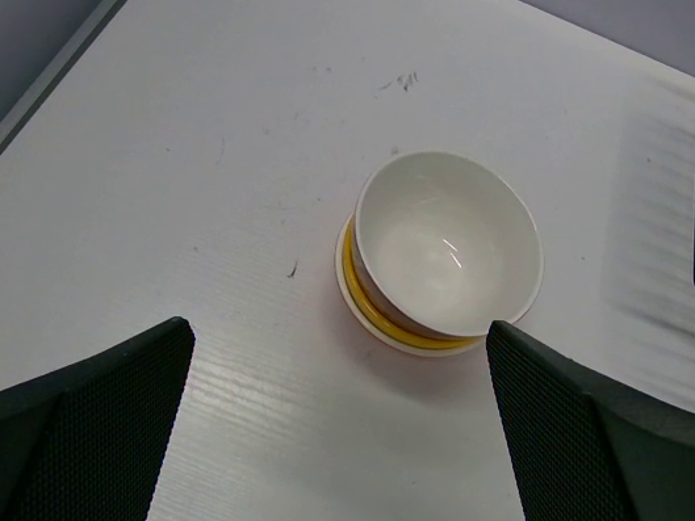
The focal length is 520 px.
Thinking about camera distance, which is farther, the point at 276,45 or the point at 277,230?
the point at 276,45

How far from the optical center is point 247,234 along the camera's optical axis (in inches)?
14.74

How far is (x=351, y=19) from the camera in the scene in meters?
0.484

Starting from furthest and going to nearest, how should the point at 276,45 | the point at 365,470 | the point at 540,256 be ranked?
the point at 276,45 → the point at 365,470 → the point at 540,256

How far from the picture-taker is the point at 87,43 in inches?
16.67

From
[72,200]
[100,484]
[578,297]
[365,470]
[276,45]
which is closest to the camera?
[100,484]

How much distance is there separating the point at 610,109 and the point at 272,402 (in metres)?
0.426

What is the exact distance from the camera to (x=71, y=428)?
89 mm

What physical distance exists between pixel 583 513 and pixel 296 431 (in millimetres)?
260

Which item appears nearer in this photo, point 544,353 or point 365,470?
point 544,353

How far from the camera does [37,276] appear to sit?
33.6 cm

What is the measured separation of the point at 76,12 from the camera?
449 mm

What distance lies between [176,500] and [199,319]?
111 millimetres

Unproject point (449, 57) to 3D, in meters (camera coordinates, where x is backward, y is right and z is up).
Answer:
(-0.487, 0.098, 0.193)

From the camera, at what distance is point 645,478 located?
0.215ft

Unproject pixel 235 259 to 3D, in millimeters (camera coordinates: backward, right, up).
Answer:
(-365, -79, 1)

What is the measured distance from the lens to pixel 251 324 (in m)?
0.348

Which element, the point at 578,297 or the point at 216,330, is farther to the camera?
the point at 578,297

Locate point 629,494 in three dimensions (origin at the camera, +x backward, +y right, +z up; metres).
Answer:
(-0.069, 0.039, -0.032)

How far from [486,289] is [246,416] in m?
0.171

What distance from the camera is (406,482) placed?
32.4cm

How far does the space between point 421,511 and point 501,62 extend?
1.338ft

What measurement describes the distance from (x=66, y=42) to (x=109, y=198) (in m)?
0.173
